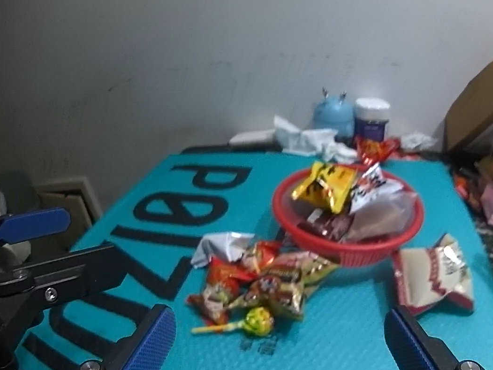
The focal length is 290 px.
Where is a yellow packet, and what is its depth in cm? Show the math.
Pixel: (327, 187)
Edges: (316, 206), (331, 163)
Size in the image = √((331 − 316)² + (206 − 163)²) = 46 px
Real size ≈ 5.9 cm
Depth = focal length × real size ÷ size in the image = 290 × 5.9 ÷ 46 = 37.2 cm
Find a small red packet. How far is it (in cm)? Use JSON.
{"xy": [433, 273], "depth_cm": 23.9}
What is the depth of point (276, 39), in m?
0.51
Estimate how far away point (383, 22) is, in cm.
44.2
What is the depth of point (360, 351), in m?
0.24
